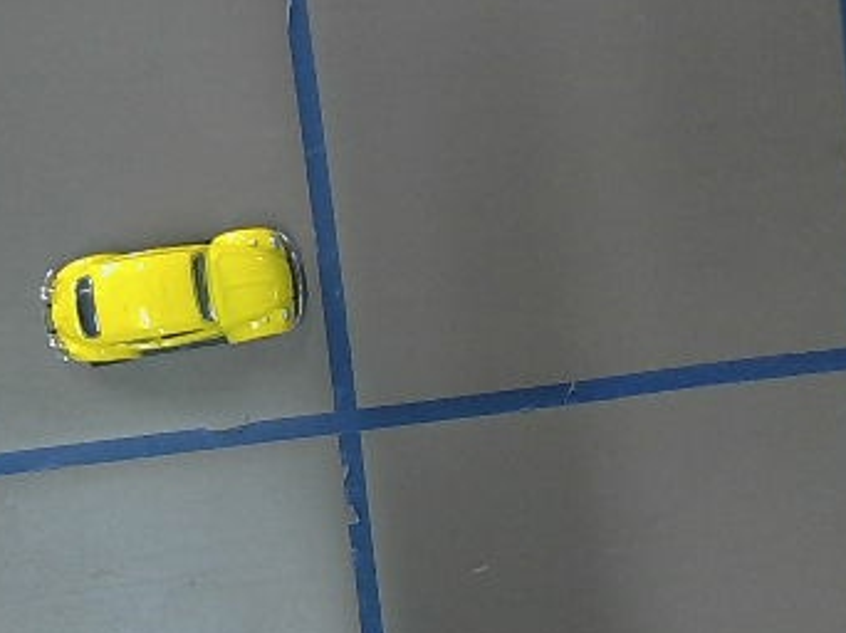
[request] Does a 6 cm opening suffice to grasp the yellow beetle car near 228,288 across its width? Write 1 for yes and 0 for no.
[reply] 1
